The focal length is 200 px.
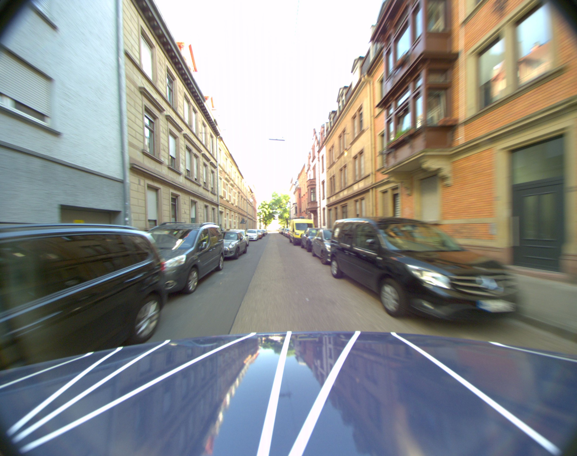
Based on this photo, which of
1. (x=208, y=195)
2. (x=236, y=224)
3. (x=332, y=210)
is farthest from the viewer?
(x=236, y=224)

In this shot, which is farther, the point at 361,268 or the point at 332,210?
the point at 332,210

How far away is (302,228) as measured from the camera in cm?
2133

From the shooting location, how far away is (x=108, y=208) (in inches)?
274

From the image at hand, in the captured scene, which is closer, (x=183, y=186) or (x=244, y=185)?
(x=183, y=186)

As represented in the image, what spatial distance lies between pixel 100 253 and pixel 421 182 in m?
10.6

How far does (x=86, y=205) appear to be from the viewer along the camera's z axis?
6.15m

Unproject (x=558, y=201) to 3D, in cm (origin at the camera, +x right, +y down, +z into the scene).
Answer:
(617, -65, 464)

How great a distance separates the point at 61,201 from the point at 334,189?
65.6 ft

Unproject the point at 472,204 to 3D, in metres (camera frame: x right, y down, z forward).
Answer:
(5.89, -0.83, 6.55)

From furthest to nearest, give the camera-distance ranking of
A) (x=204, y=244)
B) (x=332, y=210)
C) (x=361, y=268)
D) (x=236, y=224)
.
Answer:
(x=236, y=224), (x=332, y=210), (x=204, y=244), (x=361, y=268)

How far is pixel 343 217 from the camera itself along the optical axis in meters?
19.3

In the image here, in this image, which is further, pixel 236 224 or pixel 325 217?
pixel 236 224

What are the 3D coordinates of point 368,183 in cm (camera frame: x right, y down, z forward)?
(529, -314, 1358)

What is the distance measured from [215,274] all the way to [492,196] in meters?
9.16

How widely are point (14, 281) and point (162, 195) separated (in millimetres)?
10107

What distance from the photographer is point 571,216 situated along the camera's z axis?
4.34 meters

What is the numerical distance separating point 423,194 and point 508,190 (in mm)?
3273

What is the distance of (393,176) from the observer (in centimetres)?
924

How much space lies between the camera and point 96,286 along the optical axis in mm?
2176

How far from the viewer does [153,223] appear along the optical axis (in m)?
9.94

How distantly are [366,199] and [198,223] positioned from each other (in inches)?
482

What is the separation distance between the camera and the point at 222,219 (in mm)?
23242
